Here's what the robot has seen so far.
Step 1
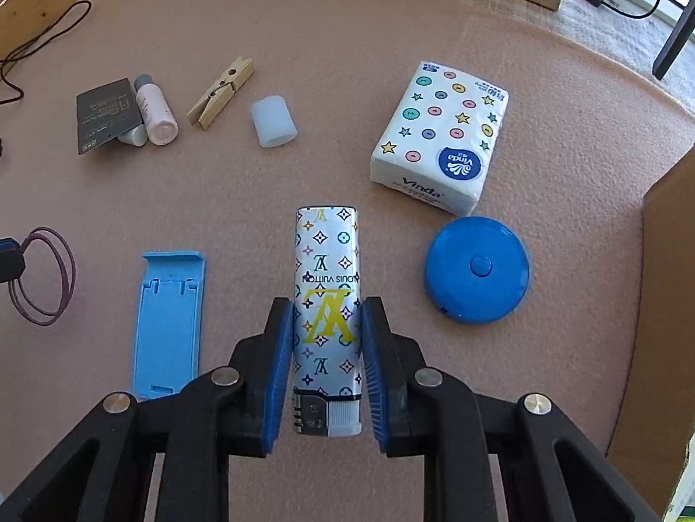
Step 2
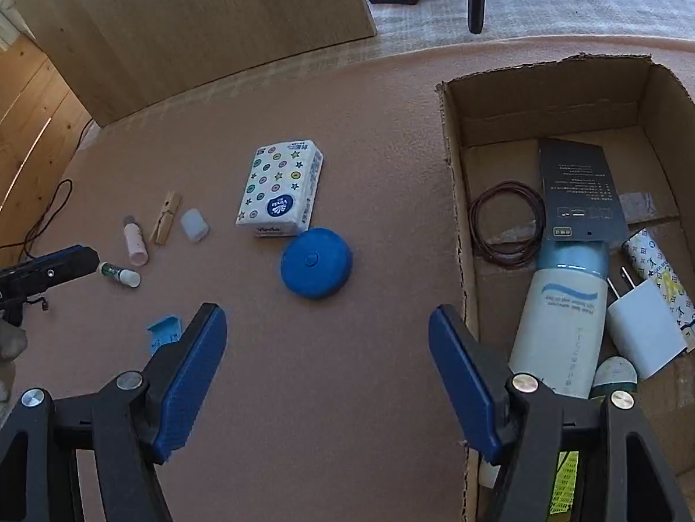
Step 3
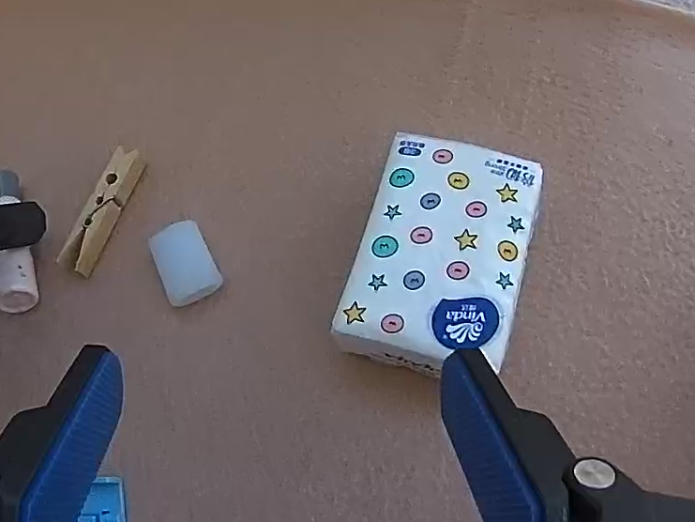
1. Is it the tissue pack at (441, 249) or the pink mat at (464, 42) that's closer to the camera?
tissue pack
